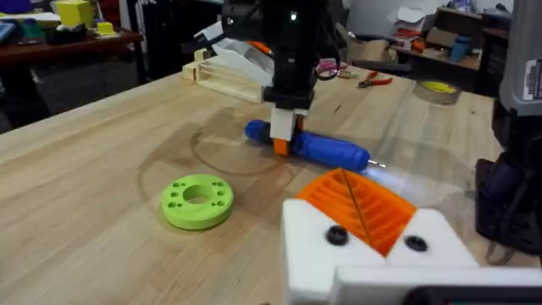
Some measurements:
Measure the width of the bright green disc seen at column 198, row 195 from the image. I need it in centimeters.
9cm
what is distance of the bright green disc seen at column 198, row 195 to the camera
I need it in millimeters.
409mm
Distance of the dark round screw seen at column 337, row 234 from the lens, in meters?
0.11m
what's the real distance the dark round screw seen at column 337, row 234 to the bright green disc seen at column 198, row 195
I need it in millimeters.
318mm
